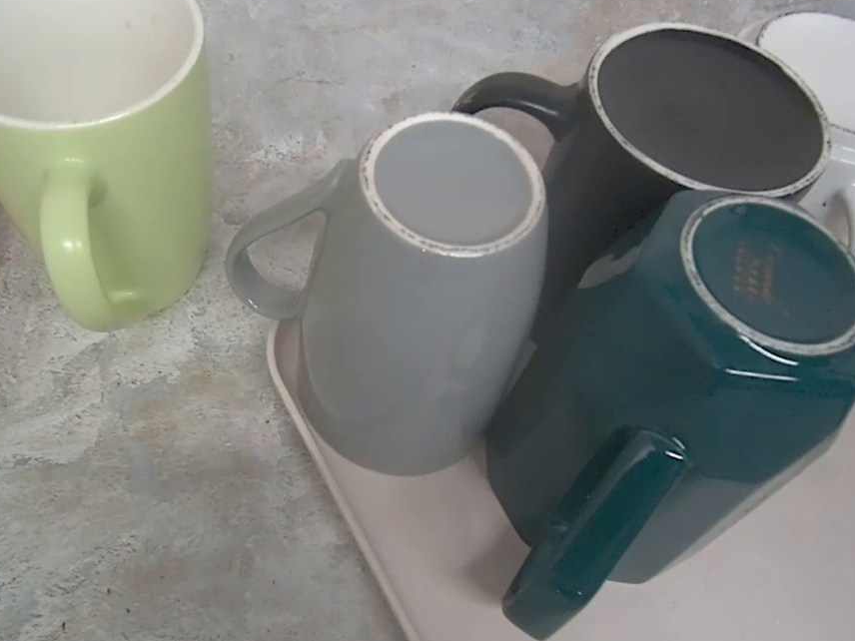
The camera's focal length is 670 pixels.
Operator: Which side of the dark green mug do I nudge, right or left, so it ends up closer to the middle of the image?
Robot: right
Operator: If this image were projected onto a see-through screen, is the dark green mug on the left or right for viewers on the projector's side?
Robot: right
